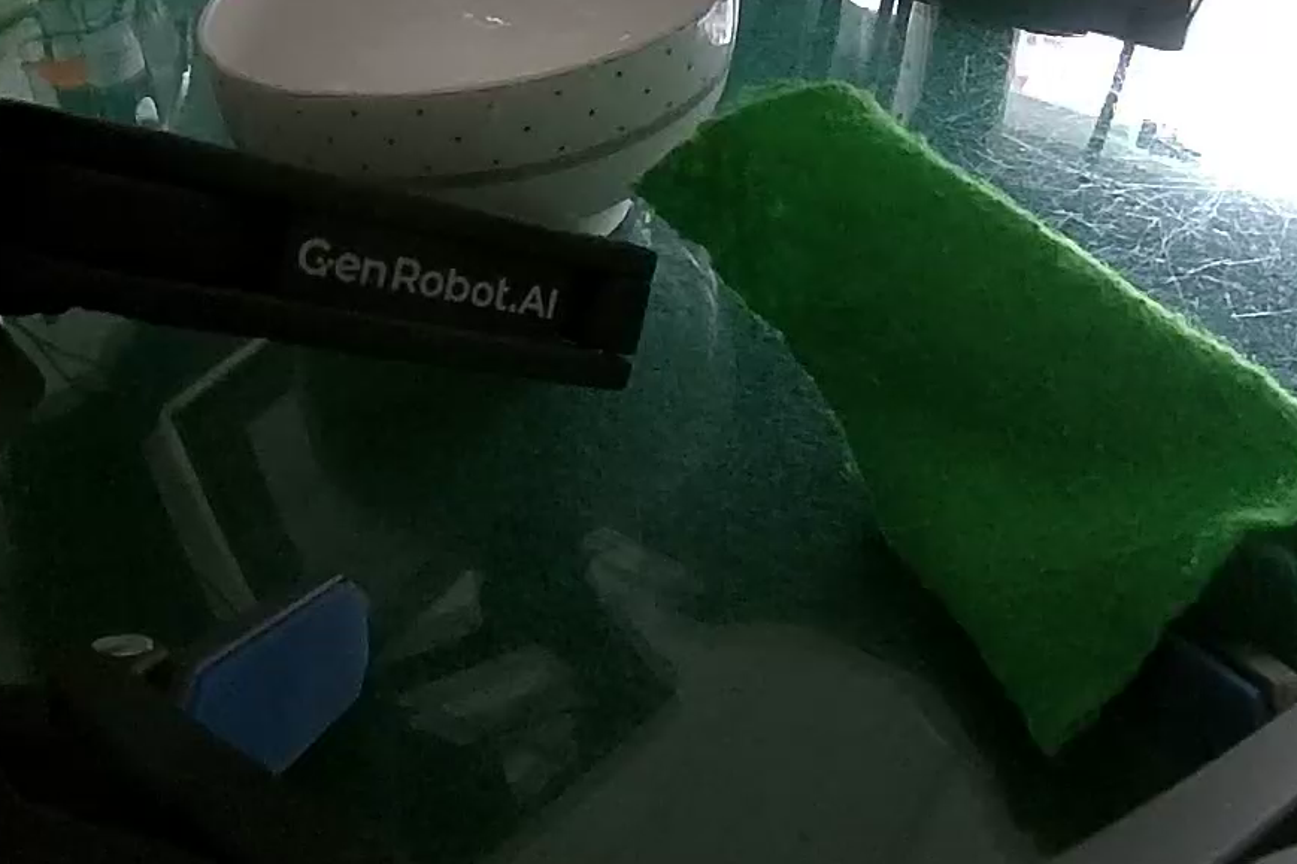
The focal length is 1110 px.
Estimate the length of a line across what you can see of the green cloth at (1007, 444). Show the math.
True size ≈ 4.9 cm
Opposite edges: (920, 576), (1119, 277)
Size in pixels = √((1119 - 920)² + (576 - 277)²) = 359 px
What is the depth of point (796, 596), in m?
0.169
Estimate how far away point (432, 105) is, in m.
0.173
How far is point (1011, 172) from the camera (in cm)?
26.3
